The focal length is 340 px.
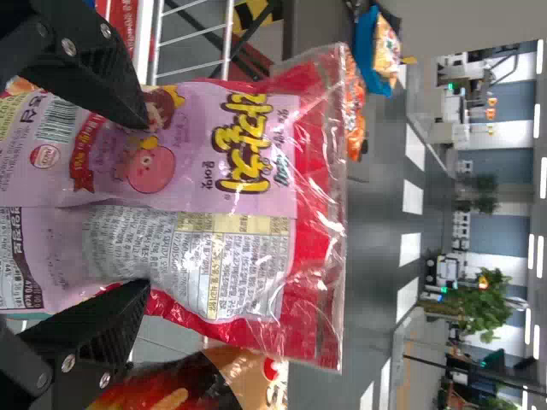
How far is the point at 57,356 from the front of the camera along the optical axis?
0.090 metres

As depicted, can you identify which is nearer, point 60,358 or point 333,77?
point 60,358

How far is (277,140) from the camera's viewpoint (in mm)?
165

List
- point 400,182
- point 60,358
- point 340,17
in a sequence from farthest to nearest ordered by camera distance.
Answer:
point 400,182 → point 340,17 → point 60,358

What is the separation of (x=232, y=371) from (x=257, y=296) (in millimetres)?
61

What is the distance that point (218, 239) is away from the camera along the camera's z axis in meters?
0.150

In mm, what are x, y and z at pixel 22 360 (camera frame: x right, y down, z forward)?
(-60, 37, 79)

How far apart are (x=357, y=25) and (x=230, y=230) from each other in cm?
127.3

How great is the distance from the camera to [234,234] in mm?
152

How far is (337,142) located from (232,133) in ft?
0.175

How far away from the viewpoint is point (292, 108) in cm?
17.3

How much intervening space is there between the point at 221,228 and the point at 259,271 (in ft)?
0.084

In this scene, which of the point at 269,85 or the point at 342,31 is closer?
the point at 269,85

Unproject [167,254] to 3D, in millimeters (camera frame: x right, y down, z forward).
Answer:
(-48, 23, 147)

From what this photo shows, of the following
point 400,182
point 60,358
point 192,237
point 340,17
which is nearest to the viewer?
point 60,358

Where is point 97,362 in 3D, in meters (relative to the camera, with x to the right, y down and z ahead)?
(-0.058, 0.052, 0.108)

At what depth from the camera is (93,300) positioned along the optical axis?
13.2 cm

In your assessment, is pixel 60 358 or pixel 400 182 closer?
pixel 60 358

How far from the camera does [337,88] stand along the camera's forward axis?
0.582 feet

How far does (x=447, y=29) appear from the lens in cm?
153.4

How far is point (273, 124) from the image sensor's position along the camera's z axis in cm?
16.7

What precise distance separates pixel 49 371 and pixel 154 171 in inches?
3.74

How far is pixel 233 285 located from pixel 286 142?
2.88 inches
